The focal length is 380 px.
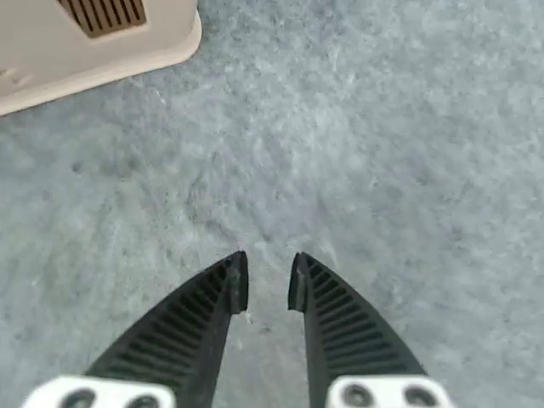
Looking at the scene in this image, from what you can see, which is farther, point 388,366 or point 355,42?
point 355,42

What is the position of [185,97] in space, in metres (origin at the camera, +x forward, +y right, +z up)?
(0.210, -0.051, 0.059)

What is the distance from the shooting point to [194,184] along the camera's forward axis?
8.42 inches

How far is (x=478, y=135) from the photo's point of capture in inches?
9.94

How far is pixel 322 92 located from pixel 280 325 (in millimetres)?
142

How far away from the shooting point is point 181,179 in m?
0.212

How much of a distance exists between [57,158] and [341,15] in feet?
0.580

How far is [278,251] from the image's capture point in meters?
0.228

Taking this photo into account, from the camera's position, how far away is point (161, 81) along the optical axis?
20.6 cm

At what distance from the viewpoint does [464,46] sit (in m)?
0.246

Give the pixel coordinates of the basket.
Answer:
(103, 43)

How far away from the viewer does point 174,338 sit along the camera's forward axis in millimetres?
91

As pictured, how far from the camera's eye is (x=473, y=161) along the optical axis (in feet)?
0.830

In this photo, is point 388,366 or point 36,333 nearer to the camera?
point 388,366

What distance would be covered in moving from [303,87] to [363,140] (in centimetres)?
4.9

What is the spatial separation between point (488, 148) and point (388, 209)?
0.267ft

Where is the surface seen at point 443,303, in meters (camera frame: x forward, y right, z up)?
(0.255, 0.109, -0.065)
